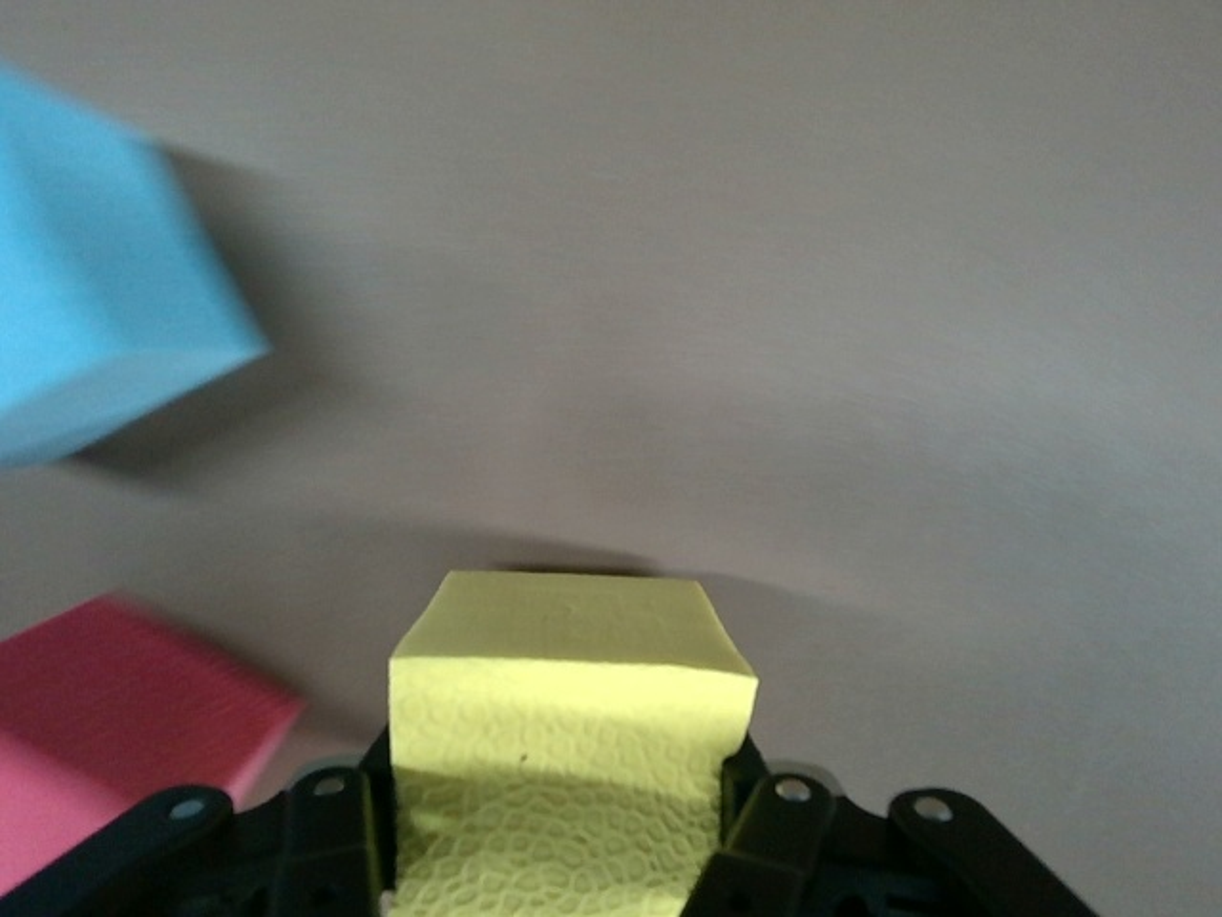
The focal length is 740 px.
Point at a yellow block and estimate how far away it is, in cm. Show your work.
Location: (569, 711)
Edges: (392, 745), (737, 745)
Apparent span = 737 - 392 = 345 px
True span ~ 5.7 cm
Distance = focal length * true span / apparent span = 740 * 5.7 / 345 = 12.2 cm
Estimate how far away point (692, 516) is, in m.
0.198
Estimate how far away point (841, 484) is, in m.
0.198
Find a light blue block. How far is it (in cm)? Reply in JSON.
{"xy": [121, 306], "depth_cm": 13.2}
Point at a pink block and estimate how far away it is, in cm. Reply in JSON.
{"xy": [121, 707], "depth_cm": 16.1}
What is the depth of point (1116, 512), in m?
0.201
